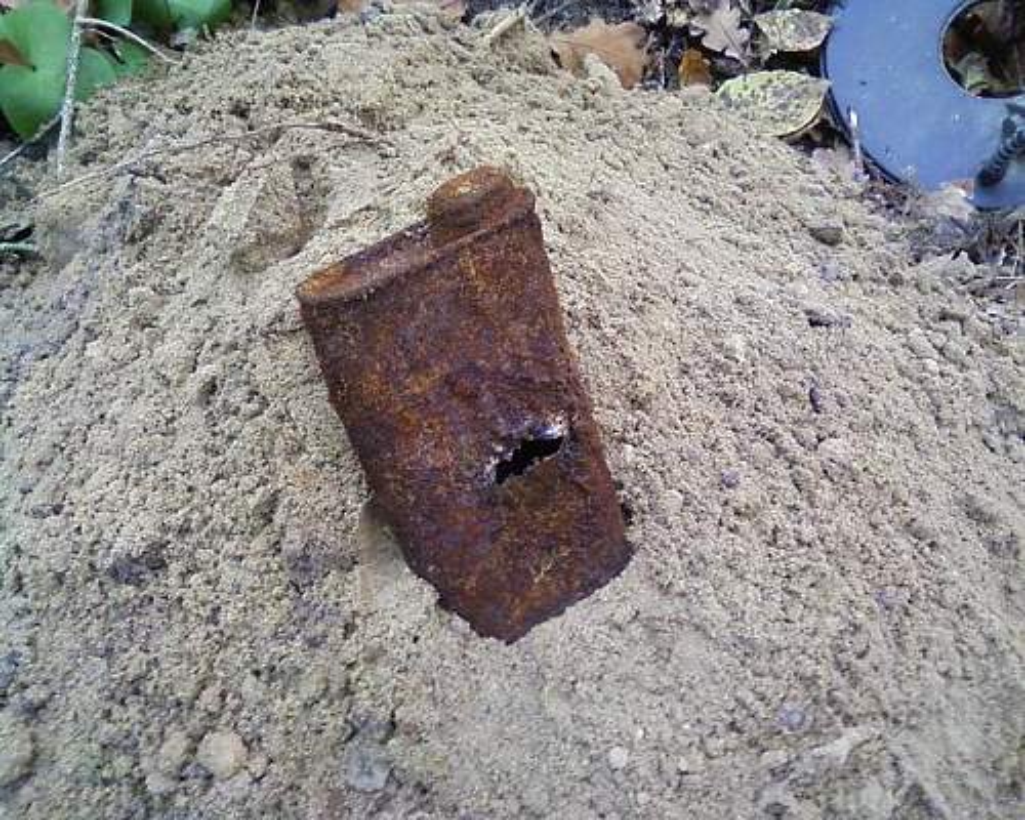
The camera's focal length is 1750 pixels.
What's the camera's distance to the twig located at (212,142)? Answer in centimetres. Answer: 76.0 cm
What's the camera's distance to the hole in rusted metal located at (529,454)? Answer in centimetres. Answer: 62.1 cm
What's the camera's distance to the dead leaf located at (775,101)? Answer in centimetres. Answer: 88.9 cm
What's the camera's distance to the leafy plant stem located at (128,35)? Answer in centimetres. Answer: 85.1 cm
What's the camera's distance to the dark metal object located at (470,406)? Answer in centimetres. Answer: 60.6 cm
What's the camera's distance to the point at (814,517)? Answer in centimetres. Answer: 66.4 cm
